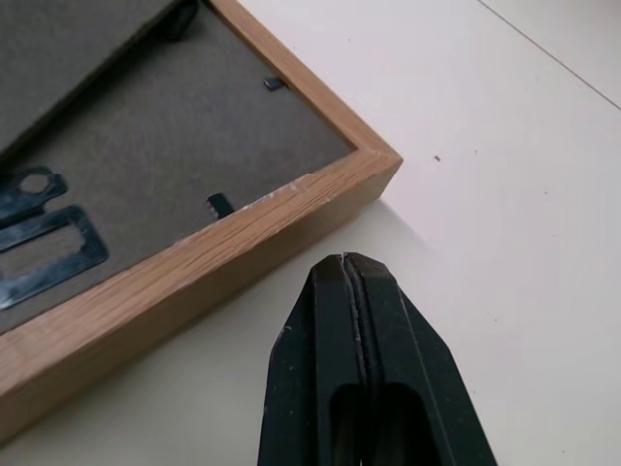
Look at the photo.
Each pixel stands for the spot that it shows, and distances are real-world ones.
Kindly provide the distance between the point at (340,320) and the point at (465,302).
64 millimetres
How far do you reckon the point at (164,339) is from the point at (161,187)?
39 millimetres
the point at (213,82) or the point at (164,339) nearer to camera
the point at (164,339)
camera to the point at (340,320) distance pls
68 millimetres
